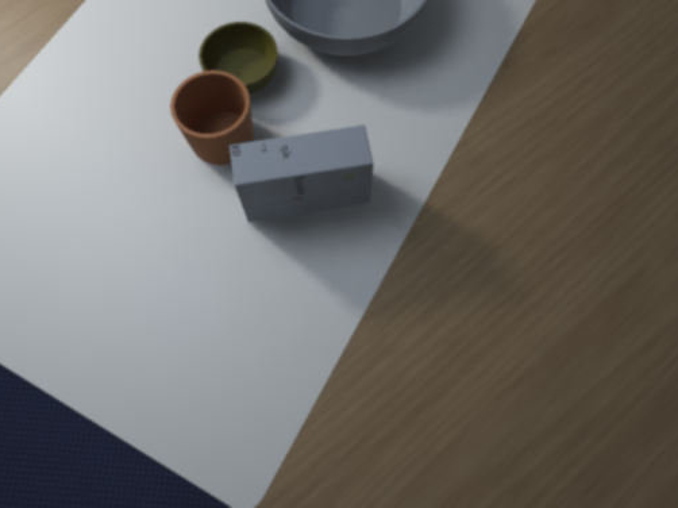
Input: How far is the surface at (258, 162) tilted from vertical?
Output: 90°.
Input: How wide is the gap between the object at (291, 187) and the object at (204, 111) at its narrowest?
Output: 2.0 centimeters.
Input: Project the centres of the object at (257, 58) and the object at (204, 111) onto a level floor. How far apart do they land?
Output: 6.8 centimeters.
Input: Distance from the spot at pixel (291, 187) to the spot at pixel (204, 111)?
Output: 12.7 centimeters.
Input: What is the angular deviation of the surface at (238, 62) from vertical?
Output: 90°.
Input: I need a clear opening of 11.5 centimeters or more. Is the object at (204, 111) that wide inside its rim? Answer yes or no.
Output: No.
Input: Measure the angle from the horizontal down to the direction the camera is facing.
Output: 70°.
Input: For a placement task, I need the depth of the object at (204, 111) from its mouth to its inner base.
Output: 4.6 centimeters.
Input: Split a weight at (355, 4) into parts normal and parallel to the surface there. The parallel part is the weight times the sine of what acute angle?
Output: 0°.
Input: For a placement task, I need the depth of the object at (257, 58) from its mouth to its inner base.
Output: 2.3 centimeters.
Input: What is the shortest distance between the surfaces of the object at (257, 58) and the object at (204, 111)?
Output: 0.6 centimeters.
